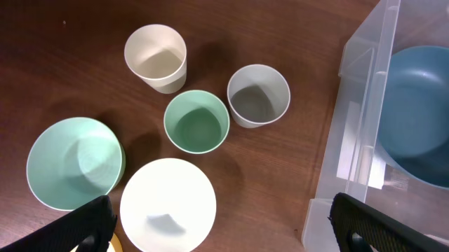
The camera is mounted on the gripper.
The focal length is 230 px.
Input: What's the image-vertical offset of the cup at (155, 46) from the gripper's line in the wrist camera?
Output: Move 3.3 centimeters up.
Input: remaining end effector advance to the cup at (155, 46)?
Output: Approximately 27.1 centimeters.
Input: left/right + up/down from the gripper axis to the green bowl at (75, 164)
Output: It's 22.1 centimeters left and 12.5 centimeters down in the gripper's frame.
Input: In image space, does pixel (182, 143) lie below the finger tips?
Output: No.
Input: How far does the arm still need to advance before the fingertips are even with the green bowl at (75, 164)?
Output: The green bowl at (75, 164): 20.4 centimeters.
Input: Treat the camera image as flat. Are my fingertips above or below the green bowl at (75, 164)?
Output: In the camera image, the fingertips are below the green bowl at (75, 164).
